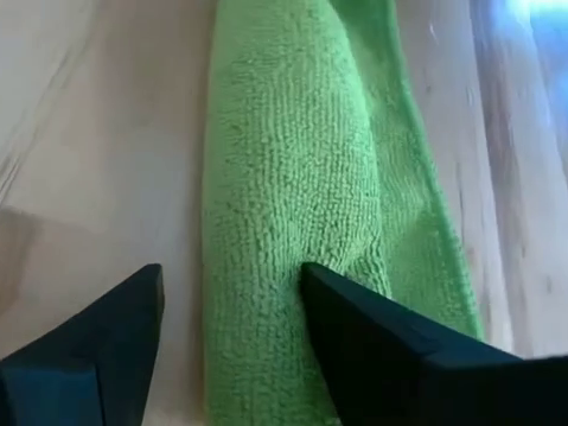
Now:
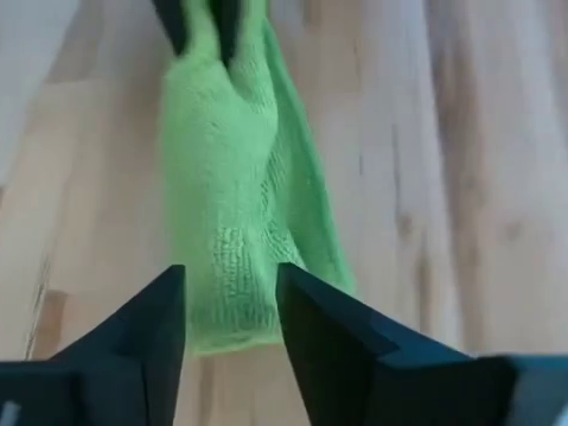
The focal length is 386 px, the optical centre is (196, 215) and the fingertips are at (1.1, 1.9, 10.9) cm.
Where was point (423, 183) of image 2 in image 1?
[483, 223]
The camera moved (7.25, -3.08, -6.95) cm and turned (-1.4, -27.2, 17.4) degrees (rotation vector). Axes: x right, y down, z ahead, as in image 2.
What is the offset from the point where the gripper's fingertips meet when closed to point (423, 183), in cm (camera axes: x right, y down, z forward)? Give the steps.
In image 1: (483, 223)
Lens distortion: small
Corrected for the turn = (483, 223) rotated by (1.4, 27.2, -17.4) degrees = (952, 17)
Parallax in x = 952 - 423 = 529 px
Pixels from centre = 952 - 196 = 756 px
Depth = (focal length * move right - pixels from centre * move ahead) / parallax = (386 * 7.25 - 756 * (-6.95)) / 529 = (2798.5 - (-5254.2)) / 529 = 8052.7 / 529 = 15.2 cm
Right of the camera ≈ 9.1 cm
Down from the camera ≈ -1.3 cm
From the fingertips = (right, down, depth) - fingertips = (9.1, -1.3, 15.2) - (1.1, 1.9, 10.9) = (8.0, -3.2, 4.3) cm
If I closed now, would that point be between the fingertips? no
